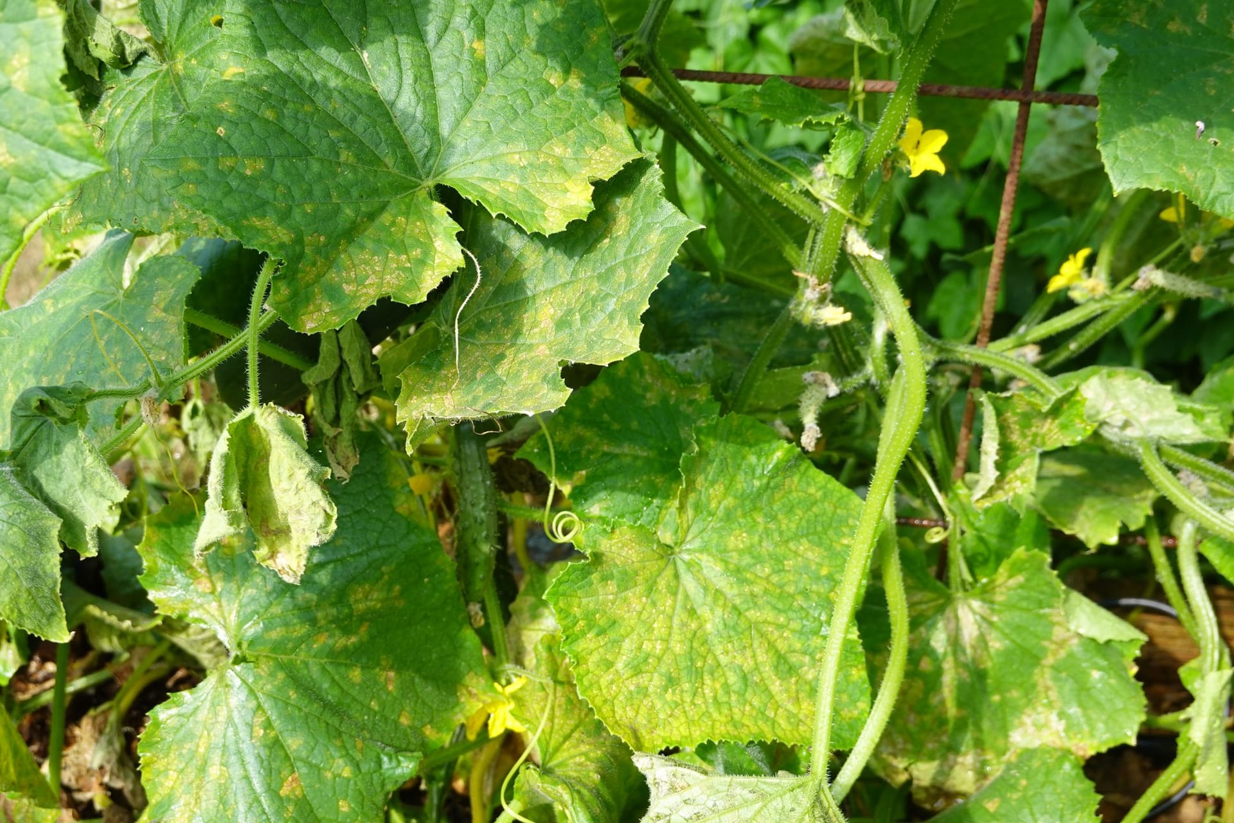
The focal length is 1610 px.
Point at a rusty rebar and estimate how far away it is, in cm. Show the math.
Pixel: (881, 88)
Opposite edges: (622, 69), (1096, 99)
Size in the image = sqrt((1096 - 622)^2 + (99 - 69)^2) = 475 px
Real size: about 21.7 cm
Depth = focal length * real size / size in the image = 1610 * 21.7 / 475 = 73.6 cm
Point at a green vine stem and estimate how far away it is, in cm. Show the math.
Pixel: (878, 491)
Opposite edges: (822, 781), (945, 4)
Size in the image = sqrt((945 - 822)^2 + (781 - 4)^2) = 787 px
Real size: about 32.6 cm
Depth = focal length * real size / size in the image = 1610 * 32.6 / 787 = 66.7 cm
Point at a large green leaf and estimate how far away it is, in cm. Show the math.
Pixel: (716, 601)
Opposite edges: (632, 744), (802, 456)
Size in the image = sqrt((802 - 632)^2 + (744 - 456)^2) = 334 px
Real size: about 13.9 cm
Depth = focal length * real size / size in the image = 1610 * 13.9 / 334 = 67.0 cm
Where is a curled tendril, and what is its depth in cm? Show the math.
Pixel: (564, 517)
Opposite edges: (542, 417), (564, 542)
Size in the image = sqrt((564 - 542)^2 + (542 - 417)^2) = 127 px
Real size: about 6.0 cm
Depth = focal length * real size / size in the image = 1610 * 6.0 / 127 = 76.1 cm
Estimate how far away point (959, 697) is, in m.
0.73
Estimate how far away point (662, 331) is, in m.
0.84
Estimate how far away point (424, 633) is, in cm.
70.4
